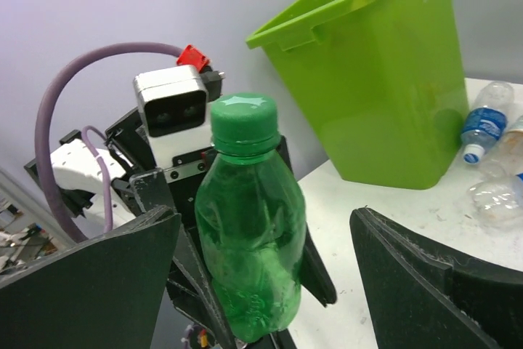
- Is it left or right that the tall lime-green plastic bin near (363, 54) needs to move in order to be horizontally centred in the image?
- Left.
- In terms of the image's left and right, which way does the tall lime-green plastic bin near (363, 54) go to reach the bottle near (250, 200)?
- Left.
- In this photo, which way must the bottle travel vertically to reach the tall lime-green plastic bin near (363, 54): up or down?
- Up.
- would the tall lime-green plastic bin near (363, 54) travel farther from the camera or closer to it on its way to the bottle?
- Closer.
